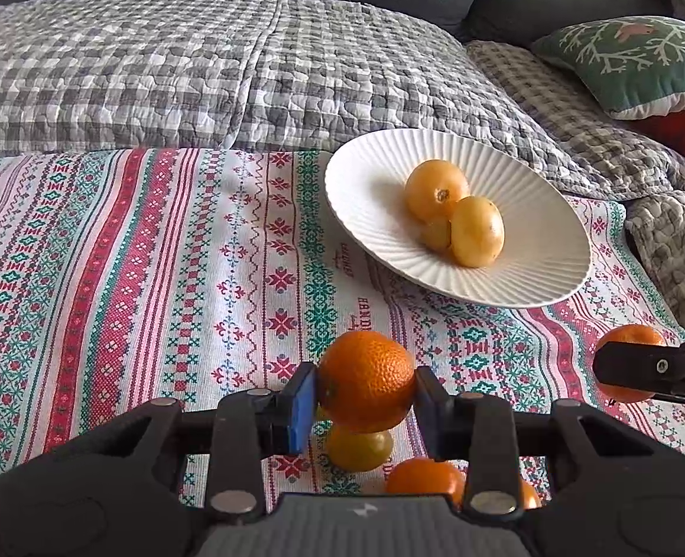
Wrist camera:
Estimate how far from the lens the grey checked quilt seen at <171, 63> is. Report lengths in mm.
354 mm
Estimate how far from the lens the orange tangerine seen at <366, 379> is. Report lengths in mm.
137 mm
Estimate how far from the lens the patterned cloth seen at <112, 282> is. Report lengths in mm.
247 mm
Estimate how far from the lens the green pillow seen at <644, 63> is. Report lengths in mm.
429 mm
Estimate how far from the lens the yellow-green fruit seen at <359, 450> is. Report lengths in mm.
195 mm
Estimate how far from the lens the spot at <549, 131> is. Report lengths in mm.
510 mm
